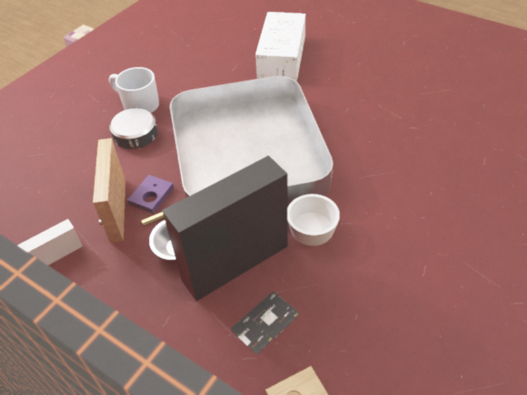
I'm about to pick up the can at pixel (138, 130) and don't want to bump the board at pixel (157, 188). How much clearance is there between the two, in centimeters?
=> 8.2 cm.
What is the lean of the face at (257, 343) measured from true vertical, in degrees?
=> 90°.
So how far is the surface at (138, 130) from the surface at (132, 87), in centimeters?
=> 15.3 cm.
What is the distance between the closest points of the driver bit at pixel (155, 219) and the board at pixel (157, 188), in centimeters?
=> 0.9 cm.
